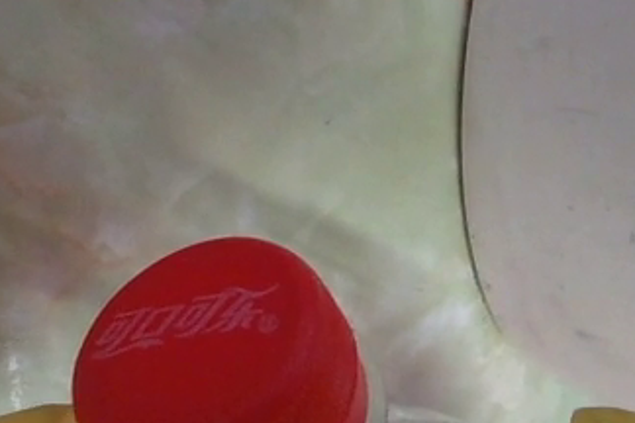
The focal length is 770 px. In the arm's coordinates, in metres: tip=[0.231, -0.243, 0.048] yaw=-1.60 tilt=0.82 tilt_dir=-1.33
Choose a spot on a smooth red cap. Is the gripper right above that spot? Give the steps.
Smooth red cap: pixel (220, 378)
Spot straight below the gripper: (168, 302)
Offset right in the picture ≈ -0.019 m, after correcting for the viewing angle (in raw pixels, the point is right of the landing spot)
Offset up in the picture ≈ 0.013 m, after correcting for the viewing angle (in raw pixels, the point is below the landing spot)
Picture right, in the arm's axes = (cos(yaw), sin(yaw)) = (cos(-1.60), sin(-1.60)) = (-0.029, -1.000)
Picture up, in the arm's axes = (-sin(yaw), cos(yaw)) = (1.000, -0.029)
Move = offset right * picture right + offset up * picture up = -0.019 * (-0.029, -1.000) + 0.013 * (1.000, -0.029) = (0.014, 0.019) m
Goal = tip + move = (0.231, -0.243) + (0.014, 0.019) = (0.245, -0.224) m
Length of the move = sqrt(0.014^2 + 0.019^2) = 0.024 m
Lined up (within 0.02 m)? 0.024 >= 0.02, so no
